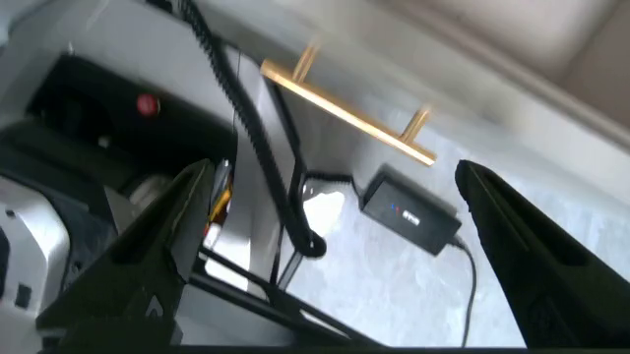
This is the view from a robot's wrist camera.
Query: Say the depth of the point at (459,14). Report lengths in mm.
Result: 283 mm
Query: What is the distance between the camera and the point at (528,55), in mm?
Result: 290 mm
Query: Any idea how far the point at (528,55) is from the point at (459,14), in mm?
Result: 74 mm
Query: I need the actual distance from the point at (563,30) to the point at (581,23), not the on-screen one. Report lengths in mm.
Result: 13 mm
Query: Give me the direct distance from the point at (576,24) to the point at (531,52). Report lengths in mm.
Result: 38 mm
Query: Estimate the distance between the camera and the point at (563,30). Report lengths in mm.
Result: 280 mm
